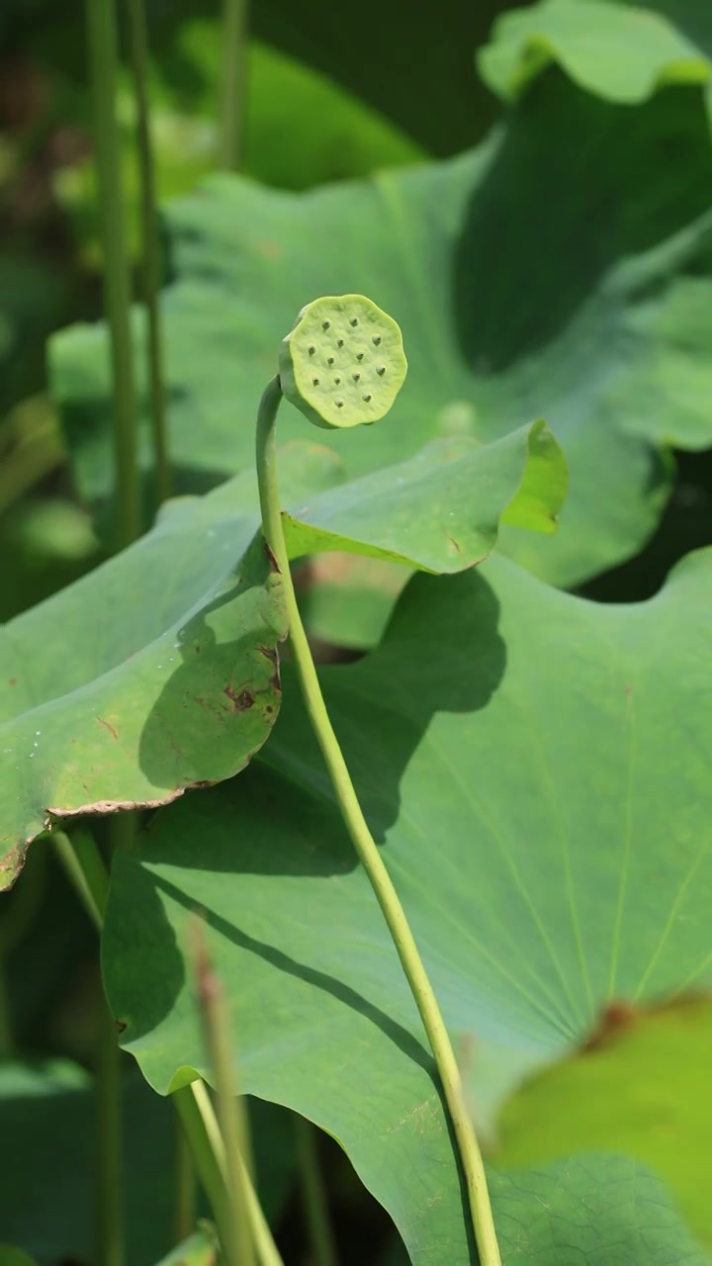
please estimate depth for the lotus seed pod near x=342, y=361 ~116.1 cm
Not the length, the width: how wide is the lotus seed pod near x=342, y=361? ~7.5 cm
